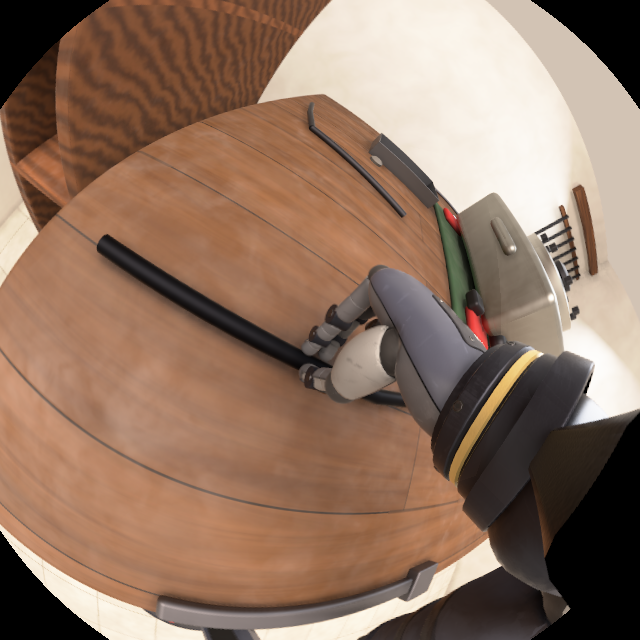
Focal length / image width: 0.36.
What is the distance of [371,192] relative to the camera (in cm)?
42.0

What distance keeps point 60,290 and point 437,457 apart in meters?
0.26

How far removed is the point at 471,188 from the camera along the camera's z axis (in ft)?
5.22

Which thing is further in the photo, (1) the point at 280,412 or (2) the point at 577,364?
(1) the point at 280,412

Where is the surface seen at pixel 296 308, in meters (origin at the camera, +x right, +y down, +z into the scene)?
(-0.023, -0.011, 0.224)

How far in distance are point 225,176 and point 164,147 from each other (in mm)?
103

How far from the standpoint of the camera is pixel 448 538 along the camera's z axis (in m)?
0.23

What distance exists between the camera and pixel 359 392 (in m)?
0.11

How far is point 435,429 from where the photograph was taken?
65mm

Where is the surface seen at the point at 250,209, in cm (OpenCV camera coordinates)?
(-7.9, -12.5, 23.2)

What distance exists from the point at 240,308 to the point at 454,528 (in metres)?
0.51

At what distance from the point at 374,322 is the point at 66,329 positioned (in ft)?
0.83

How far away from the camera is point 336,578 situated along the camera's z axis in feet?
0.44

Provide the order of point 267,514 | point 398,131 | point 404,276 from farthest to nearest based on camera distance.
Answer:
point 398,131 > point 267,514 > point 404,276

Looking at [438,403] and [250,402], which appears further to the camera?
[250,402]

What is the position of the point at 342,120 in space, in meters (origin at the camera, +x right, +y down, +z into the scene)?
(0.075, -0.665, 0.564)

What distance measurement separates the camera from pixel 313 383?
0.15 m

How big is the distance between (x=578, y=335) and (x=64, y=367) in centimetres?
348.3

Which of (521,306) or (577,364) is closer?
(577,364)

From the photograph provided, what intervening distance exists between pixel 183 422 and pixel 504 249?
676 mm

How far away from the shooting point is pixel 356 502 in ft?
0.60

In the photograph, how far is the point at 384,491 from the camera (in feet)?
0.67

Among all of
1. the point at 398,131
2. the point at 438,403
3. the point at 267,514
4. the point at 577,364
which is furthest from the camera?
the point at 398,131
